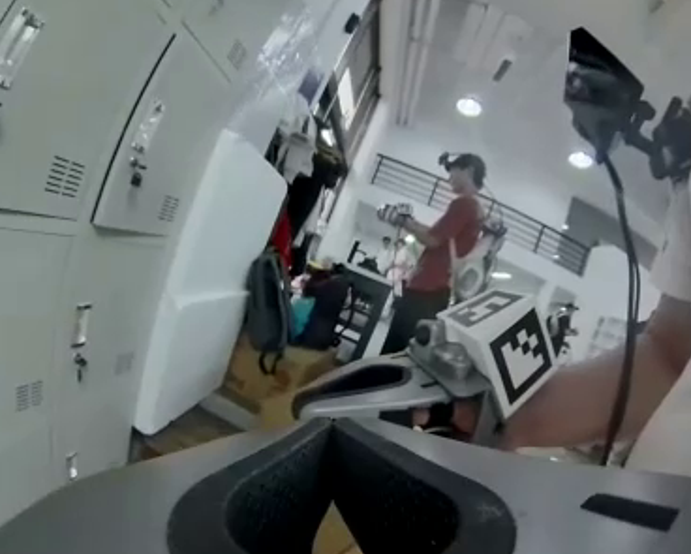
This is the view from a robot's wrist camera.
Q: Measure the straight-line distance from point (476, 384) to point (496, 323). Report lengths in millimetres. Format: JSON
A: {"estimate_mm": 44}
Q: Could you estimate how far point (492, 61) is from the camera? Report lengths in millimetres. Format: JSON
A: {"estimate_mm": 3862}
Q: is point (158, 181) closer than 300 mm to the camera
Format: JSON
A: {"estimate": false}
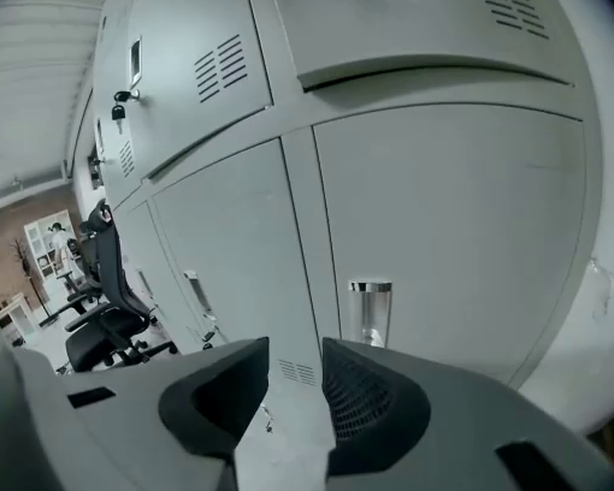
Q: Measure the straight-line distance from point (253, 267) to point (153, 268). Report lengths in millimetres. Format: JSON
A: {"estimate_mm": 324}
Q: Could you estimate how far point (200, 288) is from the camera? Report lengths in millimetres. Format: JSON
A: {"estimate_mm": 287}
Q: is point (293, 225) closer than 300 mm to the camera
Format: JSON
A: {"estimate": true}
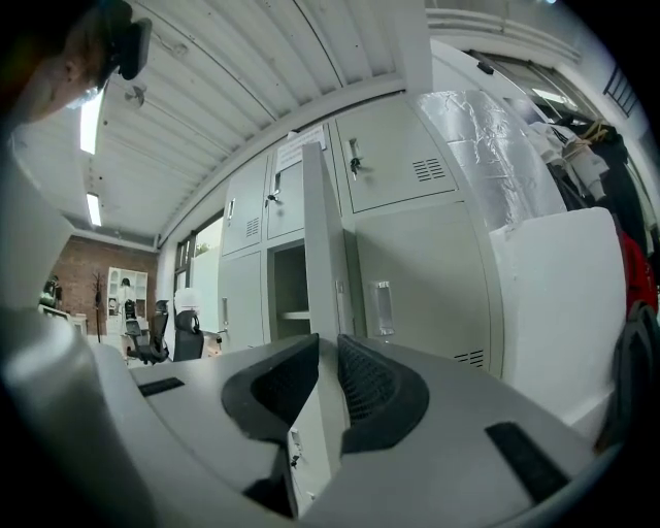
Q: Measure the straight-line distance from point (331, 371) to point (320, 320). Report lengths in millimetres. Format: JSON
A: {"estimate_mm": 43}
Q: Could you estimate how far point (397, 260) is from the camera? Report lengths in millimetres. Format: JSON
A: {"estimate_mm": 315}
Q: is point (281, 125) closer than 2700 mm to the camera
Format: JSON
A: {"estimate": true}
